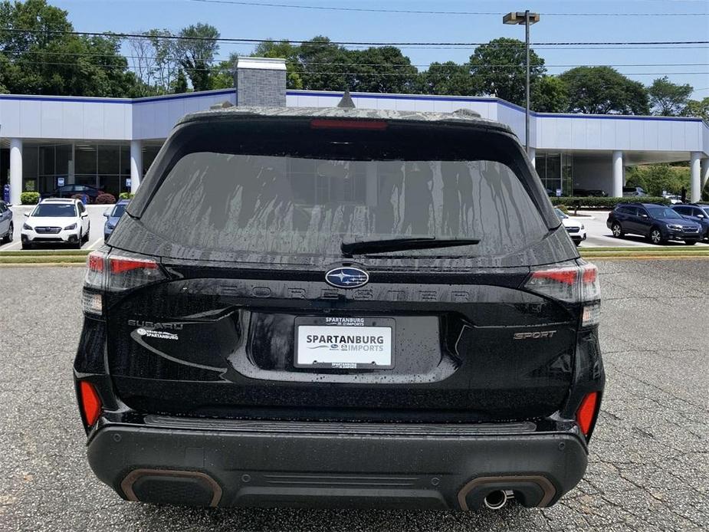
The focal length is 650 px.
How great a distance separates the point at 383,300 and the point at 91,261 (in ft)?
3.87

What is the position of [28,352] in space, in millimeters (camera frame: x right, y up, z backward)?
(-3453, -914, -6867)

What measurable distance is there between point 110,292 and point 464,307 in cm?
133

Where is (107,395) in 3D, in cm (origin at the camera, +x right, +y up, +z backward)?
(-94, -50, -247)

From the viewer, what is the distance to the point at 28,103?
139 ft

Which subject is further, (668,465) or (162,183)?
(668,465)

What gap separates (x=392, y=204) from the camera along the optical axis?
98.9 inches

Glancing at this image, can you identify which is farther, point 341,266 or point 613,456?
point 613,456

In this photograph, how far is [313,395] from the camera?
243cm

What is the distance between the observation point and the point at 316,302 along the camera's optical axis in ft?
7.82

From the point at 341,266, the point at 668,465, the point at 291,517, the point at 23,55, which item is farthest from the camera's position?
the point at 23,55

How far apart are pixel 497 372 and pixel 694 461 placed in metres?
2.43

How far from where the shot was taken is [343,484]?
7.91 ft

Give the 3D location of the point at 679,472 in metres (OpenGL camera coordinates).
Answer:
(1.96, -1.24, -3.90)

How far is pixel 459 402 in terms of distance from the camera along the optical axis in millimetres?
2459

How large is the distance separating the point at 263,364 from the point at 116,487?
0.76 m

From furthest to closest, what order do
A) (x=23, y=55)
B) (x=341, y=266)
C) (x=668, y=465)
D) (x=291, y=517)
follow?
1. (x=23, y=55)
2. (x=668, y=465)
3. (x=291, y=517)
4. (x=341, y=266)

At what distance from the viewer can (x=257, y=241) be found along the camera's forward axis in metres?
2.45

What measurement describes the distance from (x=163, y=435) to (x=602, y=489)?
2.52 meters

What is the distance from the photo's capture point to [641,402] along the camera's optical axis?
537 centimetres

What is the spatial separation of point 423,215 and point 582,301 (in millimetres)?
705

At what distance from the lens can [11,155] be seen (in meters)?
42.3

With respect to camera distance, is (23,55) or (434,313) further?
(23,55)
